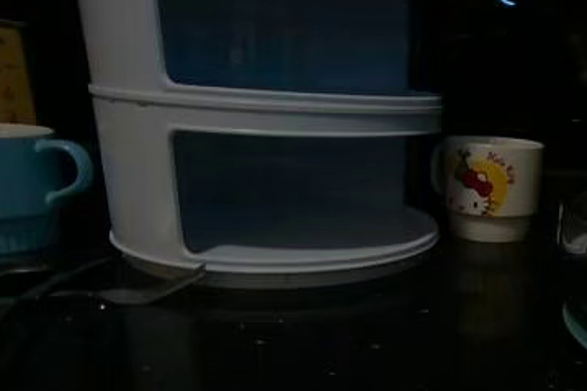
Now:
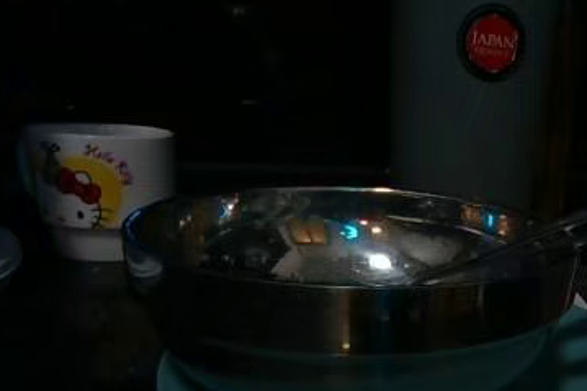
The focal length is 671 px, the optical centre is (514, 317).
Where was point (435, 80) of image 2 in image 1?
out of view
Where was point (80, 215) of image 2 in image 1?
[475, 205]
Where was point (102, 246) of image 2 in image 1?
[488, 230]
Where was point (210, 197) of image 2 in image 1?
out of view
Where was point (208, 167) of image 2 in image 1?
[560, 174]
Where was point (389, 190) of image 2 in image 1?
out of view
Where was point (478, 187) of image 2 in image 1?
out of view
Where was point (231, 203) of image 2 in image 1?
out of view
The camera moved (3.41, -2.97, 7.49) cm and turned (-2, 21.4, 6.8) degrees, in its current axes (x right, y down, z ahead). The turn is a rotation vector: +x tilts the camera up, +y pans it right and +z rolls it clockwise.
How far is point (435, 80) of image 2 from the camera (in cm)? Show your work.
Same point in image 1: out of view, so can't triangulate
Estimated depth: about 46.3 cm
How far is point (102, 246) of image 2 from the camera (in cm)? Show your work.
Same point in image 1: (488, 230)
Lens distortion: small
Without the rotation = (488, 230) rotated by (2, -21.4, -6.8) degrees = (207, 217)
Parallax in x = 207 - 102 = 105 px
Pixels from centre = 207 - 514 = -307 px
Depth = (focal length * move right - pixels from centre * move ahead) / parallax = (671 * 3.41 - (-307) * 7.49) / 105 = (2288.11 - (-2299.43)) / 105 = 4587.54 / 105 = 43.7 cm
